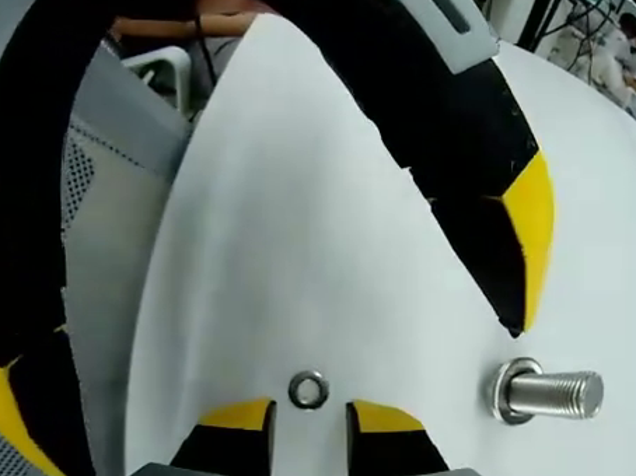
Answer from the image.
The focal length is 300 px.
Am I right that the small washer is wider than 0.05 m? Reply YES or NO.
NO

The small washer located at (307, 389) from the white tabletop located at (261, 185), distance? Report lengths in m.
0.115

Between the small washer and the white tabletop, which is at greater depth?
white tabletop

